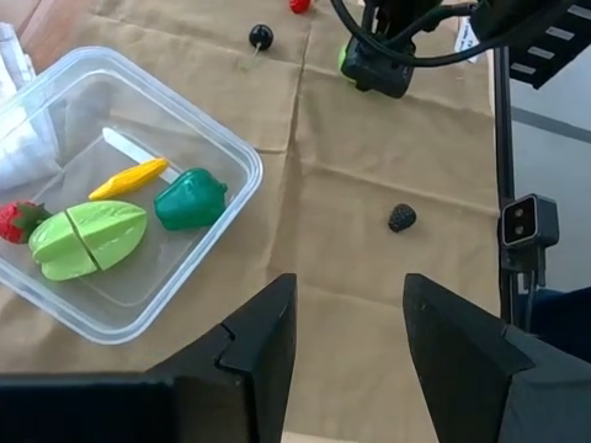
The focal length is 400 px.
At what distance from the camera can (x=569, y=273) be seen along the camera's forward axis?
52.98 inches

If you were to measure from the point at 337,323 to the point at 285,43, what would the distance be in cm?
29.7

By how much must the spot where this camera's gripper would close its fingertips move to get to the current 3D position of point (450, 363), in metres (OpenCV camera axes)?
(0.013, 0.008, -0.033)

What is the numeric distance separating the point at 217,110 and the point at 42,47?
0.547 feet

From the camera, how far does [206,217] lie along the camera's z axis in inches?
12.67

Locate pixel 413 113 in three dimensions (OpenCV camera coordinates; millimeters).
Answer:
(129, -118, 429)

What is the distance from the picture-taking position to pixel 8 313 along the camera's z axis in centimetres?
30.2

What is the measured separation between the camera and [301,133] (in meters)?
0.395

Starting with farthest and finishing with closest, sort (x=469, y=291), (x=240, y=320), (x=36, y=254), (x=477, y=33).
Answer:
(x=469, y=291) → (x=477, y=33) → (x=36, y=254) → (x=240, y=320)

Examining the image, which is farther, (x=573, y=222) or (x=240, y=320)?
(x=573, y=222)

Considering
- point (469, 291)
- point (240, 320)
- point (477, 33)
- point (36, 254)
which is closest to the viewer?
point (240, 320)

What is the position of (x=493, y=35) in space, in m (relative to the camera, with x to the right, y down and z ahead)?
(0.154, -0.146, 0.301)

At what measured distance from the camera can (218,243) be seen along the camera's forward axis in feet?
1.130

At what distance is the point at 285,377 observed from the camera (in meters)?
0.085

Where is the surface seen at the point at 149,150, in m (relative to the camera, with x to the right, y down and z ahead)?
(-0.128, -0.062, 0.361)

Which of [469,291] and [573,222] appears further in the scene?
[573,222]

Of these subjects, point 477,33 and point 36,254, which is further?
point 477,33

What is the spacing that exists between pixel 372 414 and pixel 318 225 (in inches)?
6.51

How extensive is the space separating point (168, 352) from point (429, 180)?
0.953ft

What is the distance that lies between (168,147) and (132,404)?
1.163ft

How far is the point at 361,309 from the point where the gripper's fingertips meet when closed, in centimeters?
24.8

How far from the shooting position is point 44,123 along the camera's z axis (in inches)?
12.79

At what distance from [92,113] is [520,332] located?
374mm

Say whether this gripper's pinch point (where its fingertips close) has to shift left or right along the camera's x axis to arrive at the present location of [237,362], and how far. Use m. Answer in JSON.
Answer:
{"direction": "left", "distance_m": 0.026}

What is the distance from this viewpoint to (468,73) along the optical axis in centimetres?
46.5

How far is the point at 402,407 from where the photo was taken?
325mm

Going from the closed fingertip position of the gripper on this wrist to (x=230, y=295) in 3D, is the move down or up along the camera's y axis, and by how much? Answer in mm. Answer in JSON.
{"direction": "down", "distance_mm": 41}
